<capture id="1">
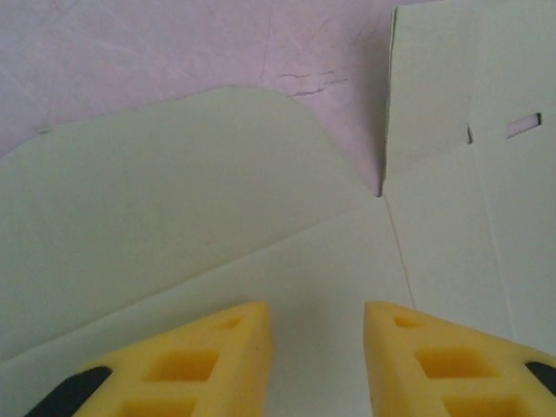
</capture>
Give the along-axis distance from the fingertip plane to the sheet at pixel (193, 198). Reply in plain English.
Along where the gripper points, the separation between its tips and the sheet at pixel (193, 198) is 0.9 centimetres.
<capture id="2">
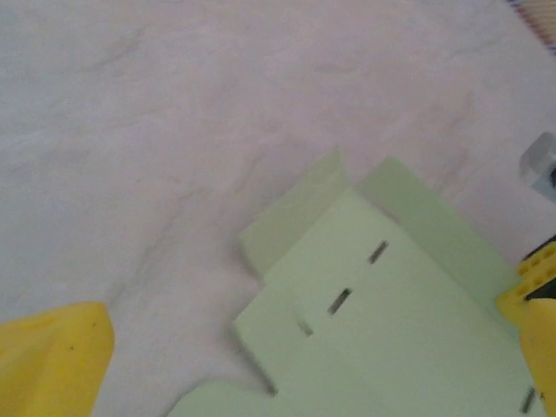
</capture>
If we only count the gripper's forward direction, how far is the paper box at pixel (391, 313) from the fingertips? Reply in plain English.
In the gripper's forward direction, the gap from the tips to the paper box at pixel (391, 313) measures 14.4 centimetres.
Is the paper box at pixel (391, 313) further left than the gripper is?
no
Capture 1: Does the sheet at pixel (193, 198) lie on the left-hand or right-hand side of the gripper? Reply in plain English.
Compared with the jaws, the sheet at pixel (193, 198) is off to the left.
